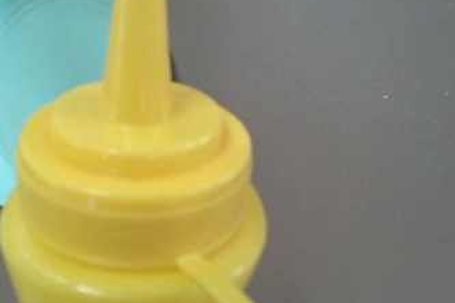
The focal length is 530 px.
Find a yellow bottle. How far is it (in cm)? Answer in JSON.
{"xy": [134, 165], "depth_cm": 7.3}
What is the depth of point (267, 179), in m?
0.370
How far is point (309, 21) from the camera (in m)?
0.369
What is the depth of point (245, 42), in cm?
38.3
